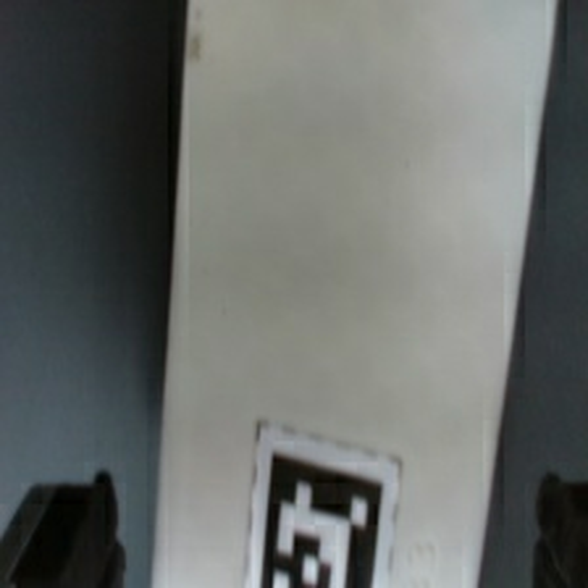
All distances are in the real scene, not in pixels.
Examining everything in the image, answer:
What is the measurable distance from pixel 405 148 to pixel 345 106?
1.1 centimetres

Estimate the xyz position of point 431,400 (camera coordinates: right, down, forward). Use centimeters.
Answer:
(2.4, 1.1, 7.5)

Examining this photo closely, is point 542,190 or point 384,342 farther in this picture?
point 542,190

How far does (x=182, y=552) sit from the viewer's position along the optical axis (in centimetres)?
7.7

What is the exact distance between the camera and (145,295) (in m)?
0.101

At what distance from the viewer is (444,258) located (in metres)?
0.073

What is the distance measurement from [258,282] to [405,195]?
2.7 cm

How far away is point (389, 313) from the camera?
0.243ft

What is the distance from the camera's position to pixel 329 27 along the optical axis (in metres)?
0.071

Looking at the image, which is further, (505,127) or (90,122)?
(90,122)

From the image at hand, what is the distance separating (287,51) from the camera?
0.070m

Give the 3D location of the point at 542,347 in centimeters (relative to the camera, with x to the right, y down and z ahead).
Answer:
(6.1, 0.8, 10.4)

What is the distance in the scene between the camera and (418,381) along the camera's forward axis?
7.5 cm

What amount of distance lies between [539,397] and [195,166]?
0.090m

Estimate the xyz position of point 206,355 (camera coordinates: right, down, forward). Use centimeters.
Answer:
(-1.6, 0.7, 7.4)

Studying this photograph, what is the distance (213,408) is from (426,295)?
40mm

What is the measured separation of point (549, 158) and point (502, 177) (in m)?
0.038

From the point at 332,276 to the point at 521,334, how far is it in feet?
0.193

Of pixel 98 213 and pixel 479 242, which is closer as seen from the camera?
pixel 479 242

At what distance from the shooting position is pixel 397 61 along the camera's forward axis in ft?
0.234

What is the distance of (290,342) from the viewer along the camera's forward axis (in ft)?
0.243
